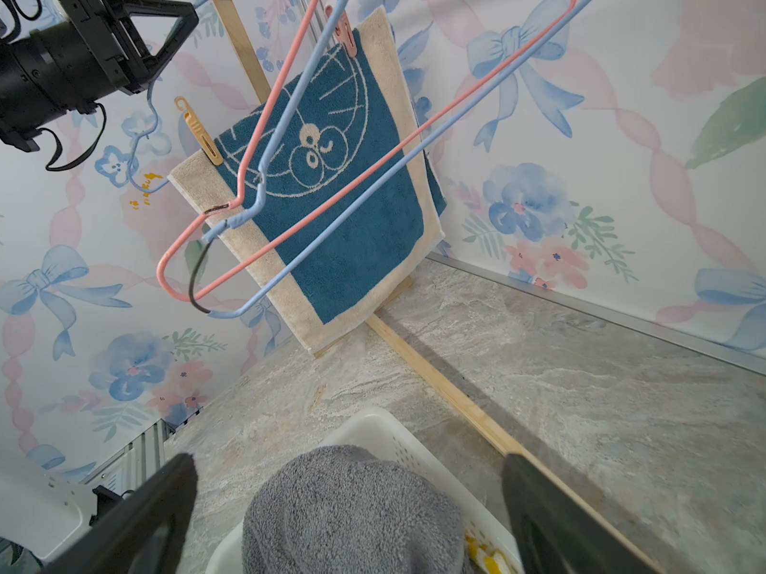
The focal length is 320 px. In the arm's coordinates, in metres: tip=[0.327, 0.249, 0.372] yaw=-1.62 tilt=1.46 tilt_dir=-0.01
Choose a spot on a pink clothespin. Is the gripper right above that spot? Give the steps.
Pink clothespin: at (345, 32)
Going straight down, the gripper lands: below the picture
Gap right in the picture ≈ 0.031 m
Gap up in the picture ≈ 0.428 m
Picture right, in the arm's axes = (cos(yaw), sin(yaw)) = (cos(-1.62), sin(-1.62)) = (-0.049, -0.999)
Picture up, in the arm's axes = (-sin(yaw), cos(yaw)) = (0.999, -0.049)
Move = gap right · picture right + gap up · picture up = 0.031 · (-0.049, -0.999) + 0.428 · (0.999, -0.049) = (0.426, -0.052) m
New position = tip + move = (0.327, 0.249) + (0.426, -0.052) = (0.753, 0.197) m
Length of the move = √(0.426² + (-0.052)²) = 0.429 m
Lined up (within 0.02 m)? 0.429 ≥ 0.02, so no
